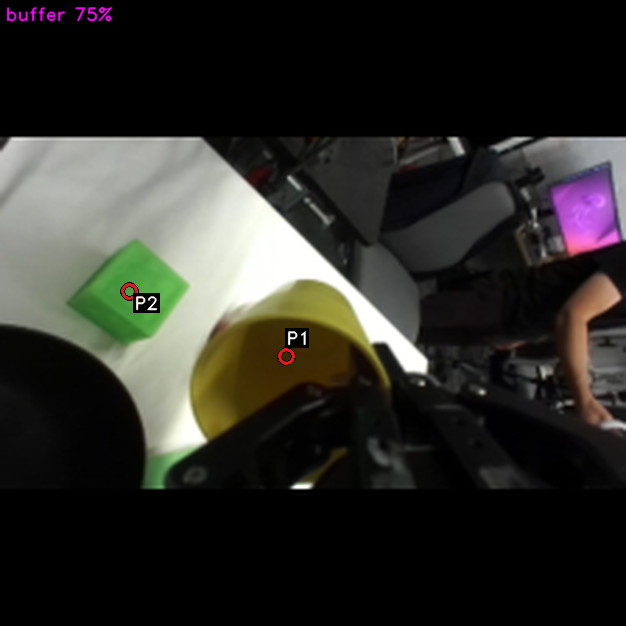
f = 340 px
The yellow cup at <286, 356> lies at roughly 20 cm from the camera.
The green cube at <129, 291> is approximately 7 cm in width.
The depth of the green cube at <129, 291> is 25 cm.
